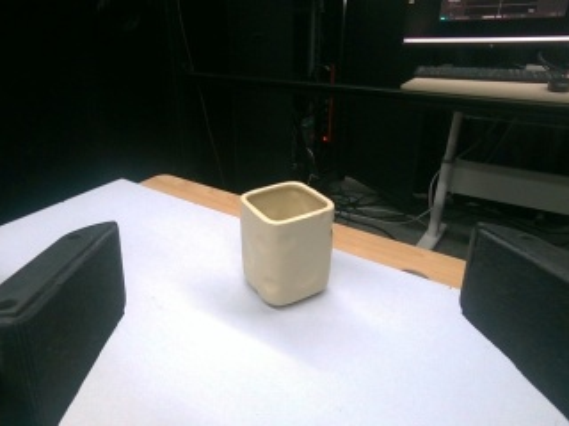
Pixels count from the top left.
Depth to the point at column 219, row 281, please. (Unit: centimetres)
Roughly 45.2 cm.

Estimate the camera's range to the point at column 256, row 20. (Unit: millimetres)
Roughly 1530 mm.

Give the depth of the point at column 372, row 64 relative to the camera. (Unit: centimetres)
Roughly 195.4 cm.

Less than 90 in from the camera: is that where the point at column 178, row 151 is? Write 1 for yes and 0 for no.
1

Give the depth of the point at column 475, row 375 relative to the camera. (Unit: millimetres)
Roughly 345 mm.

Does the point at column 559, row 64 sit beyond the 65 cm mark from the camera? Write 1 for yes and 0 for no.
1

